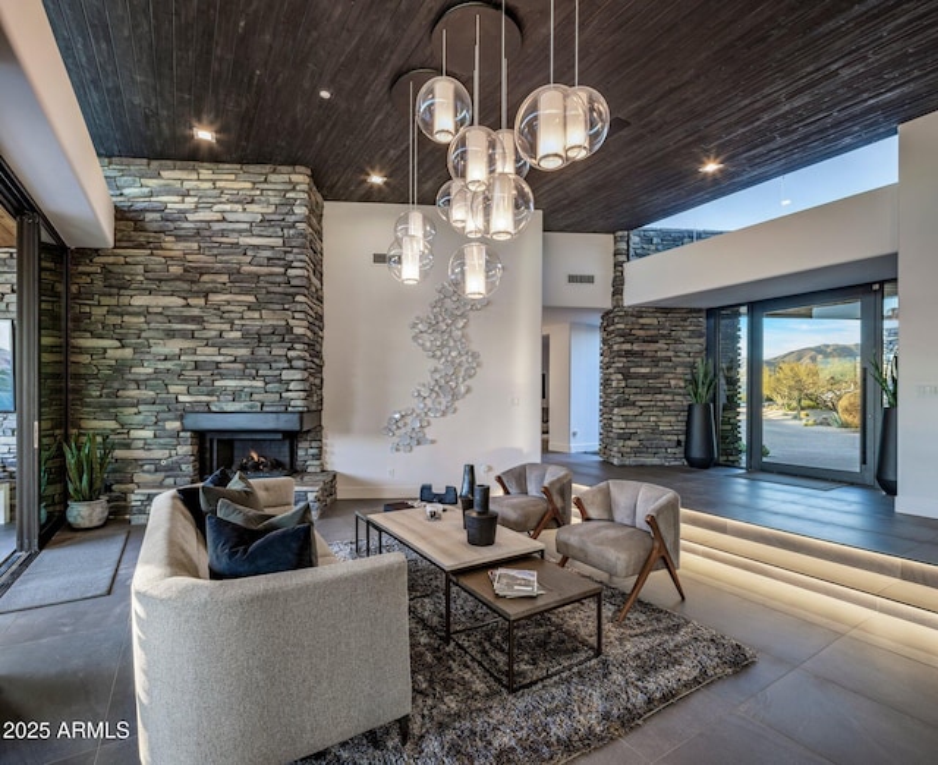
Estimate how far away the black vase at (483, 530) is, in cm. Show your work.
Opposite edges: (481, 512), (481, 547)
Real span ≈ 20.5 cm
Apparent span = 547 - 512 = 35 px
Focal length ≈ 480 px
Depth = focal length * real span / apparent span = 480 * 20.5 / 35 = 281.1 cm
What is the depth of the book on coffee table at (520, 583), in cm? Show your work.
Opposite edges: (493, 589), (544, 589)
Real span ≈ 25.4 cm
Apparent span = 544 - 493 = 51 px
Depth = focal length * real span / apparent span = 480 * 25.4 / 51 = 239.1 cm
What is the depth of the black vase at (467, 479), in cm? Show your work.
Opposite edges: (470, 463), (465, 497)
Real span ≈ 24.9 cm
Apparent span = sqrt((470 - 465)^2 + (497 - 463)^2) = 34 px
Depth = focal length * real span / apparent span = 480 * 24.9 / 34 = 351.5 cm
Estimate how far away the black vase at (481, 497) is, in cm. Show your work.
Opposite edges: (481, 483), (481, 515)
Real span ≈ 19.3 cm
Apparent span = 515 - 483 = 32 px
Depth = focal length * real span / apparent span = 480 * 19.3 / 32 = 289.5 cm
